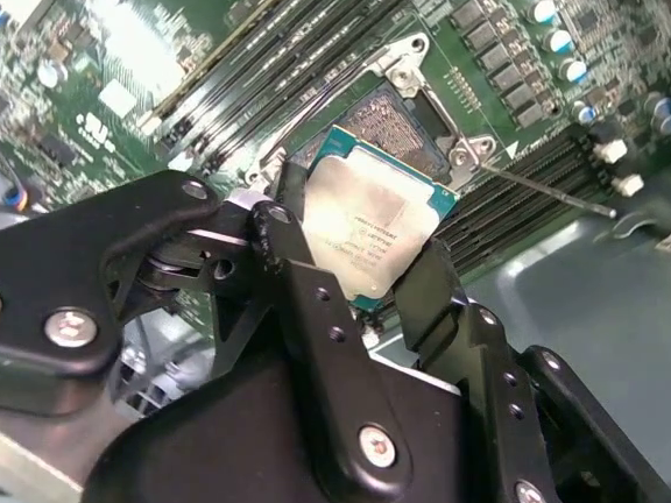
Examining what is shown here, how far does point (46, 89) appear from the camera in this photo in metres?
0.202

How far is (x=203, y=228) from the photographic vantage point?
102mm

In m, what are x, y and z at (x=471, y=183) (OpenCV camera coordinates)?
(0.066, -0.033, 0.225)

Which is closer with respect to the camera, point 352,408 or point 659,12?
point 352,408

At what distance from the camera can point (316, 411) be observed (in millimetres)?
65

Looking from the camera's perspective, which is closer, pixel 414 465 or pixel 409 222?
pixel 414 465

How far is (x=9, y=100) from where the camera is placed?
0.205 meters

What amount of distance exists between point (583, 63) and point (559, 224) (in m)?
0.081

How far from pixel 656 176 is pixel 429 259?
0.154 meters

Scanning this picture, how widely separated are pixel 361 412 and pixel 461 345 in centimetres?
5.1

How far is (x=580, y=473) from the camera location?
95mm

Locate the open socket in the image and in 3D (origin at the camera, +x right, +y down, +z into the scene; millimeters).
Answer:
(400, 115), at (29, -61, 205)

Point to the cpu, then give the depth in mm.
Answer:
[367,218], 142 mm

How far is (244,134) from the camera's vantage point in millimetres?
211

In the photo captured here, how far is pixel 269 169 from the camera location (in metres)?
0.219

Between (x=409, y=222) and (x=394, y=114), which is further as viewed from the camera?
(x=394, y=114)

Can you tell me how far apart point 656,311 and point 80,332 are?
19.9 cm

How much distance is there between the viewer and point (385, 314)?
26.3 centimetres

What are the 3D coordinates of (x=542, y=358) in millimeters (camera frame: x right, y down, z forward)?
(50, 26, 112)
